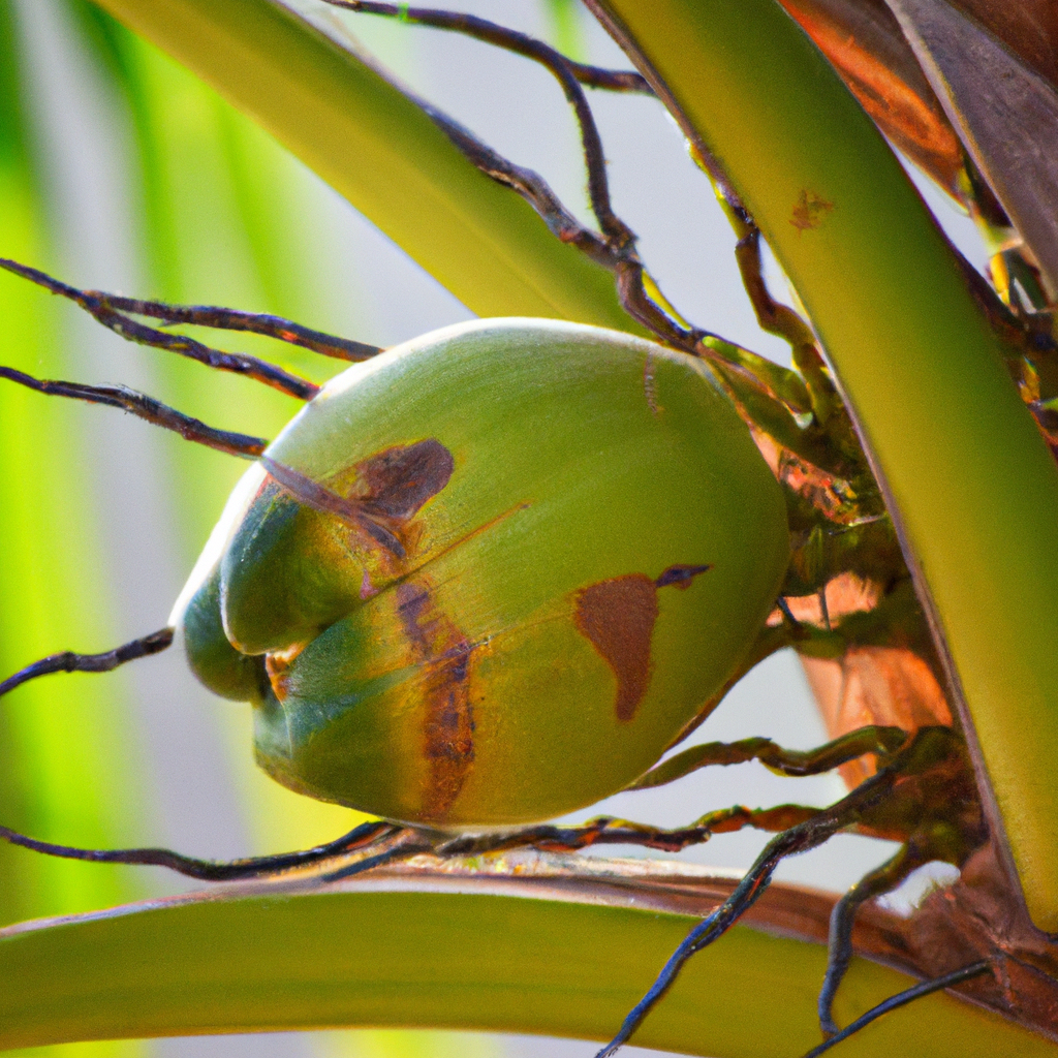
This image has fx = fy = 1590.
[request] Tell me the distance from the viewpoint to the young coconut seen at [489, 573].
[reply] 0.52m.
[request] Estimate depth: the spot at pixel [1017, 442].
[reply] I'd say 0.50m.
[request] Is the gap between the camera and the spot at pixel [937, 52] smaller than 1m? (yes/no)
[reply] Yes
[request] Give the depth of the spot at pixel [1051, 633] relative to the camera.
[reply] The camera is 0.50m from the spot at pixel [1051, 633].
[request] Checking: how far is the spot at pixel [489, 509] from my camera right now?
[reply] I'd say 0.53m.
